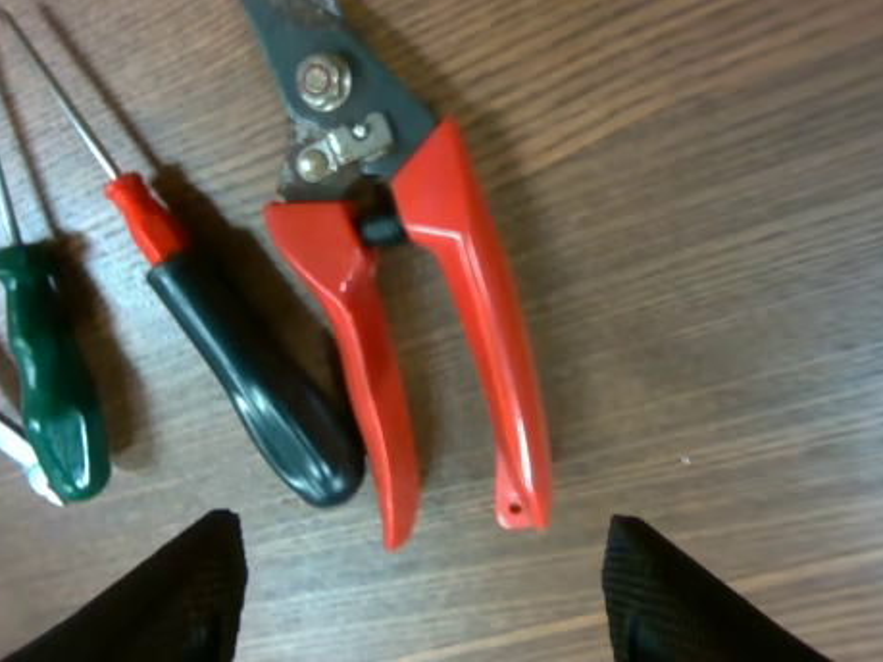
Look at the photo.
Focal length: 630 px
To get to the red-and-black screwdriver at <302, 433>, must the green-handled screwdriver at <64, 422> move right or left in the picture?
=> right
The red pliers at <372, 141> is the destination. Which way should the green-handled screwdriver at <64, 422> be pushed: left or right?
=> right
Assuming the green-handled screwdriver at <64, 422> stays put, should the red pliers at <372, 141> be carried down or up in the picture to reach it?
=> down
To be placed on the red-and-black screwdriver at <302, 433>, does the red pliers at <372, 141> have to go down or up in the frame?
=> down
